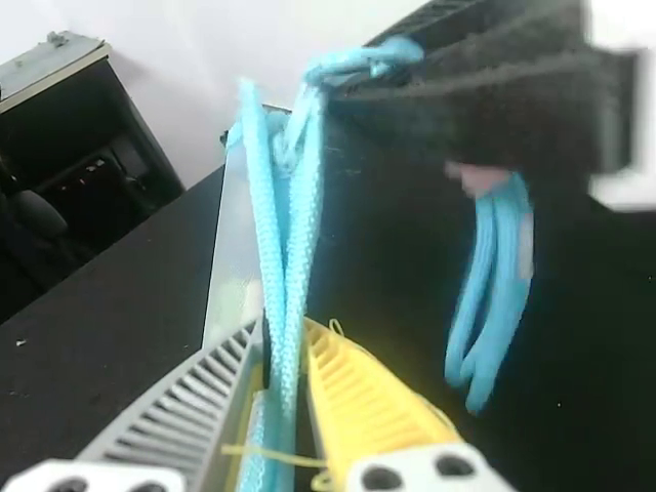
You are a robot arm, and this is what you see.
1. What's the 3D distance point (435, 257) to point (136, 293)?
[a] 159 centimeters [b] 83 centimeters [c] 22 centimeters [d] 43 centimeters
c
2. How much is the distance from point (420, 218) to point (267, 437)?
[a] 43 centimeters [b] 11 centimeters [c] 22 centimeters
c
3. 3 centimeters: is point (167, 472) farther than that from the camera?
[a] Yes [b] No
a
